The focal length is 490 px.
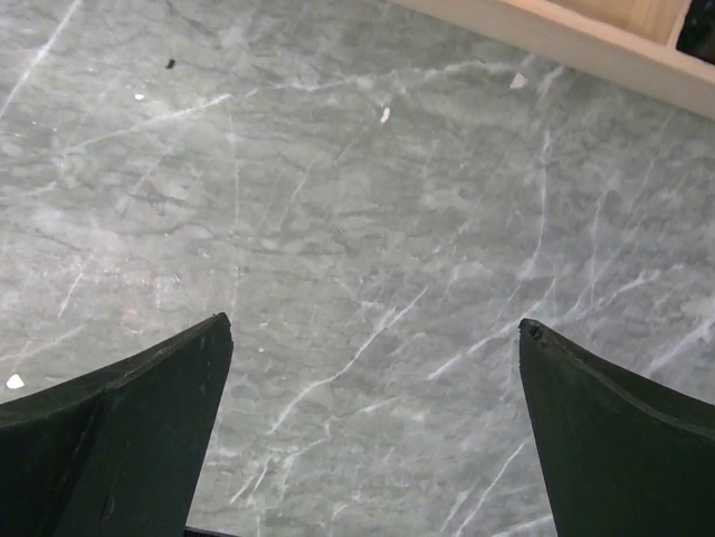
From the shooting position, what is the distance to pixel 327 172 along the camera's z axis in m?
0.269

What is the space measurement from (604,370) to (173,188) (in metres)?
0.240

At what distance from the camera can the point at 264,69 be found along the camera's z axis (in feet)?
0.844

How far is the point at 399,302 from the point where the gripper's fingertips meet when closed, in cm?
13.7

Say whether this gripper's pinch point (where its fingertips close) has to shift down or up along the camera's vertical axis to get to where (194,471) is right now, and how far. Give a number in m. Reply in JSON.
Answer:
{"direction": "down", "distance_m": 0.033}

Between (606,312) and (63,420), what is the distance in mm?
287

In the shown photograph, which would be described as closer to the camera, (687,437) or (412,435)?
(687,437)

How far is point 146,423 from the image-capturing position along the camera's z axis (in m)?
0.101

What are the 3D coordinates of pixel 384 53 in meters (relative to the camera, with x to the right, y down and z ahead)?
(0.015, -0.114, 0.255)

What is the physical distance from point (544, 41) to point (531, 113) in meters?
0.040

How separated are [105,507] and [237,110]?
216mm

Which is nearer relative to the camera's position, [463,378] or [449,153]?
[449,153]

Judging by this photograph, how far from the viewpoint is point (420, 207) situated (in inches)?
10.73

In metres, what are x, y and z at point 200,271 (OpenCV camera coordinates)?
(-0.088, 0.002, 0.282)

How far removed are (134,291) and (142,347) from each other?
34 millimetres

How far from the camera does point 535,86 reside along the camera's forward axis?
25.7cm

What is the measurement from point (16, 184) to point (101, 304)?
7.7 cm

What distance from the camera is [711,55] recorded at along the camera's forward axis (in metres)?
0.202

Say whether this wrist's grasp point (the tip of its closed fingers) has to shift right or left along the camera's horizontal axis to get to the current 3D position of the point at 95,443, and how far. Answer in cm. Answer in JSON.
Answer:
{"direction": "left", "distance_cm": 4.9}

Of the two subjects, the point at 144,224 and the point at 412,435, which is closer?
the point at 144,224

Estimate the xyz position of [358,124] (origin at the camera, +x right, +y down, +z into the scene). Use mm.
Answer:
(1, -78, 263)

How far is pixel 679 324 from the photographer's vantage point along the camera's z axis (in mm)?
287

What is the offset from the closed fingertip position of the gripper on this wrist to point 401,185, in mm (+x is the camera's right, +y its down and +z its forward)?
(20, -64, 121)

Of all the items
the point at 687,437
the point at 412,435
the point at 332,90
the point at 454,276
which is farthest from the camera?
the point at 412,435

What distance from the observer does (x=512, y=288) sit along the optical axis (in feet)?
0.927

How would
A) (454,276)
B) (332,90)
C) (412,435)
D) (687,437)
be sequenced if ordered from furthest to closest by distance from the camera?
1. (412,435)
2. (454,276)
3. (332,90)
4. (687,437)

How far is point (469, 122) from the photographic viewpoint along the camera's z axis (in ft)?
0.860
